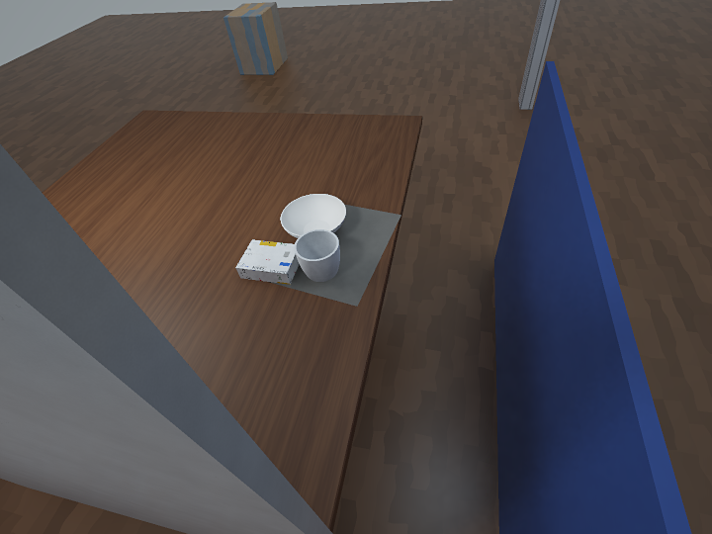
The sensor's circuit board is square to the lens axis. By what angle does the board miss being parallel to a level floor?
43 deg.

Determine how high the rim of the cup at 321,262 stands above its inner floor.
7.1 centimeters.

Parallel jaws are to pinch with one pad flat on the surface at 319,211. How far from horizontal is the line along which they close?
51 deg.

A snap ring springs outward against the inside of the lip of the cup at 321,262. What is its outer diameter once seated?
8.1 centimeters.

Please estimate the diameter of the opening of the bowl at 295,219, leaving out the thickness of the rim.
14.4 centimeters.

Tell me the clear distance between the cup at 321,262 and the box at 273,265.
1.2 centimeters.

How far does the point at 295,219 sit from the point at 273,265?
16.2 centimeters.

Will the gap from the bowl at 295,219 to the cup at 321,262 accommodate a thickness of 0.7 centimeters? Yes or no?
Yes.

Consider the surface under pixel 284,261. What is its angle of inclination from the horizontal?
0 deg.

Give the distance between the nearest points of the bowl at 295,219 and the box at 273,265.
1.5 centimeters.

